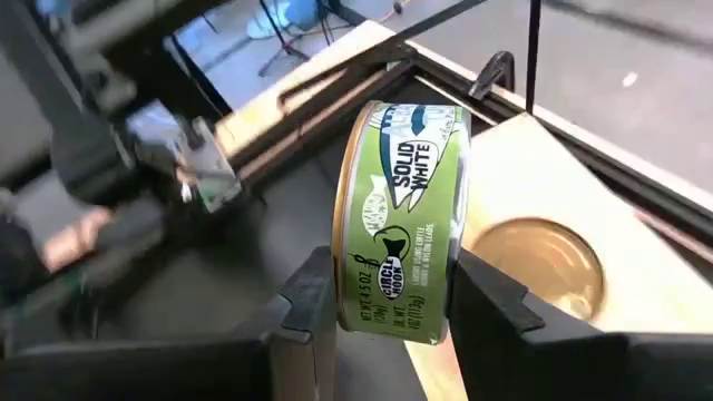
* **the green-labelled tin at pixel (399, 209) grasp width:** 3.3 centimetres
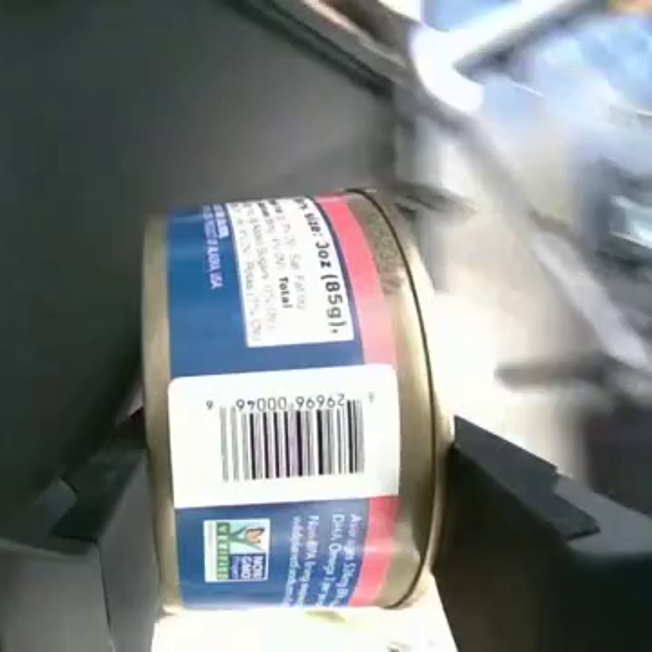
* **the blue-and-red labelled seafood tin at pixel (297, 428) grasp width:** 4.1 centimetres
